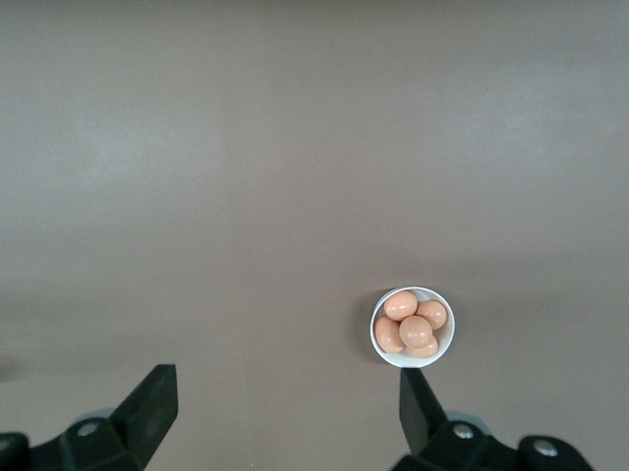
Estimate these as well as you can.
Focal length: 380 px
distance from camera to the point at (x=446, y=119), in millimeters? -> about 540mm
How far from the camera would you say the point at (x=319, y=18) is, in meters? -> about 0.519m
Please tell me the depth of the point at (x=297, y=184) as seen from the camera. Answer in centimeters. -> about 54.5cm
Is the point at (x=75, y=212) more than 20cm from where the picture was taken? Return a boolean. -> true
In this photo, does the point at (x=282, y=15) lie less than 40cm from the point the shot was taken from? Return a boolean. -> false
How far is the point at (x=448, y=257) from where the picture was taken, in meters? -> about 0.565m
